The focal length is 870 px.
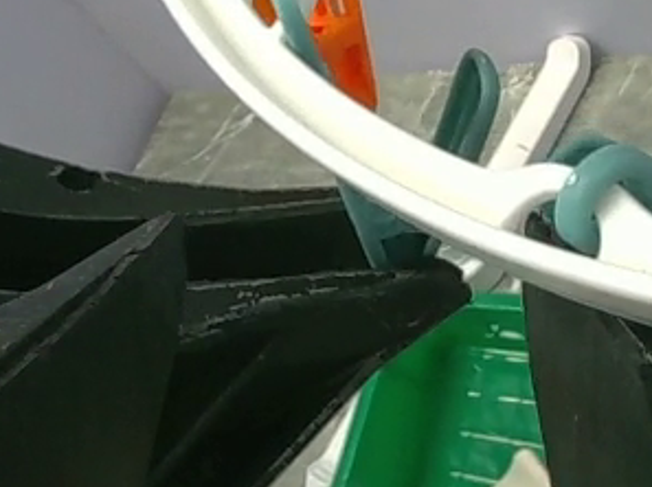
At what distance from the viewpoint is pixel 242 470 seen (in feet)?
0.653

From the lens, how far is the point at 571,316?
0.350 feet

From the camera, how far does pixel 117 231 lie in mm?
181

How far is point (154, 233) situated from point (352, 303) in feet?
0.165

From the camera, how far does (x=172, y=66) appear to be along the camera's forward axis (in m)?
0.910

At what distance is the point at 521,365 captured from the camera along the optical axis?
1.811 feet

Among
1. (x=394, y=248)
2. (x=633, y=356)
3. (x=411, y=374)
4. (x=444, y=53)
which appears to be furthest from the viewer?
(x=444, y=53)

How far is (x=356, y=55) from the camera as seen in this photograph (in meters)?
0.142

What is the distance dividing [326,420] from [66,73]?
2.465 feet

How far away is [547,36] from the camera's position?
642 mm

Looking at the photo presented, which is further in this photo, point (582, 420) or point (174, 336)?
point (174, 336)

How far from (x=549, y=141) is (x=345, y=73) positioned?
50.7cm

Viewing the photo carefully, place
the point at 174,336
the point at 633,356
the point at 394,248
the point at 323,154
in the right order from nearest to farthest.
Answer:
the point at 633,356 → the point at 323,154 → the point at 174,336 → the point at 394,248

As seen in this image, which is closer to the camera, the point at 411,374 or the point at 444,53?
the point at 411,374

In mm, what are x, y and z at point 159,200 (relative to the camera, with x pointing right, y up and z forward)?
(-35, 9, 185)

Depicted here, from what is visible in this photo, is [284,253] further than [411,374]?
No

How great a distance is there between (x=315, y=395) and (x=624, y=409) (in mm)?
113

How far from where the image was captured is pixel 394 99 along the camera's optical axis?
74.2cm

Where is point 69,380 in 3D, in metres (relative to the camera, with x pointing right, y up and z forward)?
(-0.028, -0.015, 0.100)

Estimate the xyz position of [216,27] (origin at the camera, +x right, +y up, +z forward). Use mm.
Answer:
(-16, 32, 127)

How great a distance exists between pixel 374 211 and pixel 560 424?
0.224ft

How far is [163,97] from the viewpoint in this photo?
37.88 inches

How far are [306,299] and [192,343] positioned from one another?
0.91 inches
